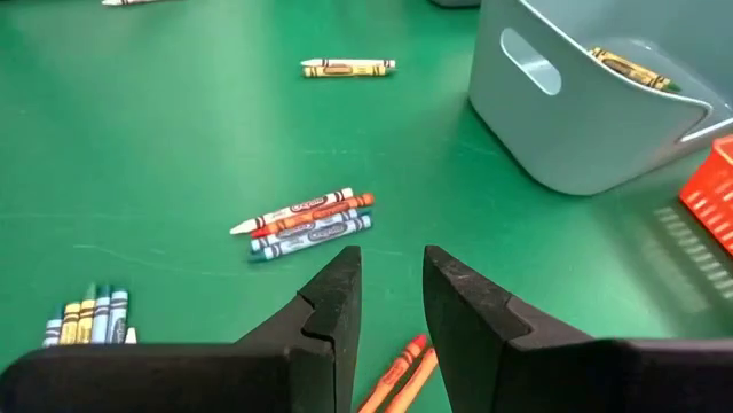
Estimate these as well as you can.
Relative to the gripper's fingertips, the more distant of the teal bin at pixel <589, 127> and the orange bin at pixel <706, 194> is the orange bin.
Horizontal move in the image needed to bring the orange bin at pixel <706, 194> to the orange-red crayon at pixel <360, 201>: left.
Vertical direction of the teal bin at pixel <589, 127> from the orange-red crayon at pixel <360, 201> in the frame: up
